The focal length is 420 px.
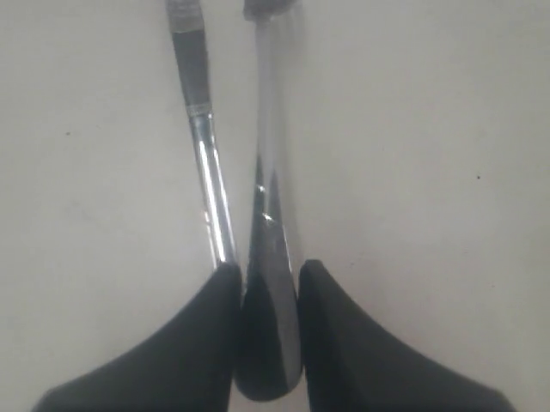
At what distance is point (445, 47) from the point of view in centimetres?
21.6

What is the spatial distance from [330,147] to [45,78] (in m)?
0.14

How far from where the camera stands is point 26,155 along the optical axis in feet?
0.67

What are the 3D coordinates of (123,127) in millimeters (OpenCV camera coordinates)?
(-73, -29, 207)

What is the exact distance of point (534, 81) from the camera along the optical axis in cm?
21.3

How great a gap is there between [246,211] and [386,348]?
131 mm

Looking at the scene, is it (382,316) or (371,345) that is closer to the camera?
(371,345)

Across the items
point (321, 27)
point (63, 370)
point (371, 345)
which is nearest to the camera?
point (371, 345)

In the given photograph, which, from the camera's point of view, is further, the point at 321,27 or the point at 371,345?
the point at 321,27

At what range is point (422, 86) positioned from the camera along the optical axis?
21.2cm

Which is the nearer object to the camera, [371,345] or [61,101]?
[371,345]

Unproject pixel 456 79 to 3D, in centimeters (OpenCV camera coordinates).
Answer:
(9.1, -5.4, 21.2)

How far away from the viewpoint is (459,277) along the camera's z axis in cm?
19.3

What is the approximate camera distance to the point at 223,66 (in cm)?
21.4

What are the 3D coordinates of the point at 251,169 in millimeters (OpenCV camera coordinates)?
(-11, -9, 203)

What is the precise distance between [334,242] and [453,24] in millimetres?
129

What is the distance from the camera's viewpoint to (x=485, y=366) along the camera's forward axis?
7.30 inches

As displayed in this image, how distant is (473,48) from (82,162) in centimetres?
20.1

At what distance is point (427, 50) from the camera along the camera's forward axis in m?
0.22

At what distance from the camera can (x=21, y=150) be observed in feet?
0.67

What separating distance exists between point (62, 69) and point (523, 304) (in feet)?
0.81

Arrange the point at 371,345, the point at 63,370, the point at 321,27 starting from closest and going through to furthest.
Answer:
the point at 371,345 < the point at 63,370 < the point at 321,27

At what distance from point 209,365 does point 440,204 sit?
0.529ft
